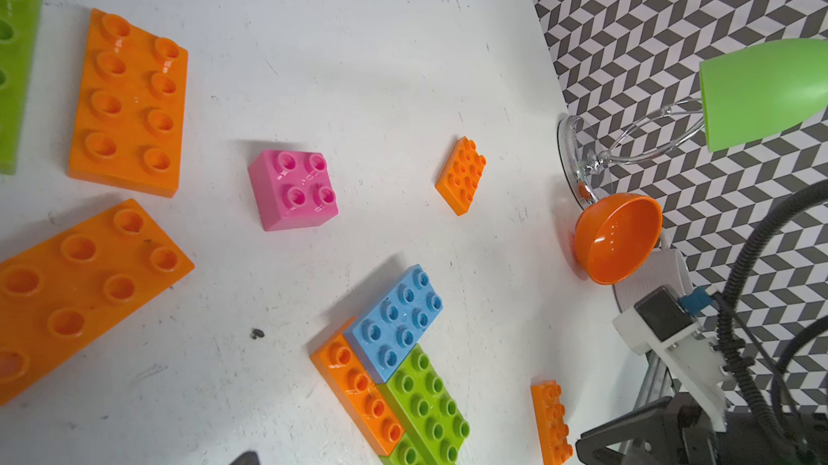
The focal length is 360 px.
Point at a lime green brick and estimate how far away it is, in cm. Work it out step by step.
Location: (416, 394)
Opposite edges: (399, 367), (457, 456)
Apparent span = √((457 − 399)² + (456 − 367)²) = 106 px
Real span ≈ 6.2 cm
Depth = focal length × real span / apparent span = 360 × 6.2 / 106 = 21.1 cm
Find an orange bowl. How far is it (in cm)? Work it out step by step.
Location: (621, 223)
Opposite edges: (598, 201), (640, 266)
Apparent span = √((640 − 598)² + (266 − 201)²) = 77 px
Real span ≈ 9.8 cm
Depth = focal length × real span / apparent span = 360 × 9.8 / 77 = 45.8 cm
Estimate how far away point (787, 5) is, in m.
0.467
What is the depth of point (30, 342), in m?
0.108
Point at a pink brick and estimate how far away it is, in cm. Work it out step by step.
Location: (290, 179)
Opposite edges: (255, 197), (329, 178)
Apparent span = √((329 − 255)² + (197 − 178)²) = 76 px
Real span ≈ 3.7 cm
Depth = focal length × real span / apparent span = 360 × 3.7 / 76 = 17.5 cm
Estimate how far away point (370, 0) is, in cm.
27.7
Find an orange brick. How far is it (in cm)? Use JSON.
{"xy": [2, 327], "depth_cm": 10.5}
